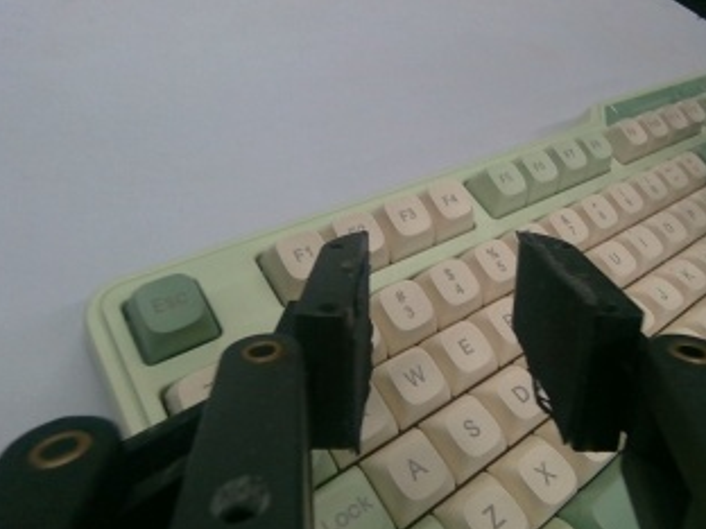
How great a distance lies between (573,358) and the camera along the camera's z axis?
0.077 metres

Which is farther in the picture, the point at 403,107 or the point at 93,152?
the point at 403,107

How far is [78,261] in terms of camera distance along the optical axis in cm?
17.6

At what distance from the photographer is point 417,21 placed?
13.14 inches

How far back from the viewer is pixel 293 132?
238 millimetres

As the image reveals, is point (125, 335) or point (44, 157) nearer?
point (125, 335)

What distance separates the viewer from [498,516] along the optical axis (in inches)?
4.40

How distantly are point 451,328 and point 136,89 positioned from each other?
192 mm

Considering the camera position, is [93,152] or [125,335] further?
[93,152]

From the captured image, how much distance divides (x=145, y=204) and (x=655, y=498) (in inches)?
7.39

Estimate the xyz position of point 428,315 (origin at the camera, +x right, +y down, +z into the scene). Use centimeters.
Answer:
(2.2, 1.5, 14.1)

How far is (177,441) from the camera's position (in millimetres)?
70

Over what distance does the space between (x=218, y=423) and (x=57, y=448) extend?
18mm

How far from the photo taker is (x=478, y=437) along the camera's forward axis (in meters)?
0.123

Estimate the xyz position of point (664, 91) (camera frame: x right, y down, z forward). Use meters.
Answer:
(0.175, -0.098, 0.262)

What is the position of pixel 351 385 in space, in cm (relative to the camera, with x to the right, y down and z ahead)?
(0.0, 1.9, 7.9)

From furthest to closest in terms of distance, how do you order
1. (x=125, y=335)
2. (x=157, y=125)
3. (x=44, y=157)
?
(x=157, y=125) → (x=44, y=157) → (x=125, y=335)

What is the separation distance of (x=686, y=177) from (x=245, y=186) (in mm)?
194

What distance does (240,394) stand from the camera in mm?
65

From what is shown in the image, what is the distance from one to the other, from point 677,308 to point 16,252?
22.8 centimetres

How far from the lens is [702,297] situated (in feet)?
0.574

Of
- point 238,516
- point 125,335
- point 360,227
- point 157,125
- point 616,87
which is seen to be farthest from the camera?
point 616,87

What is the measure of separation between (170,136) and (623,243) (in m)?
0.193
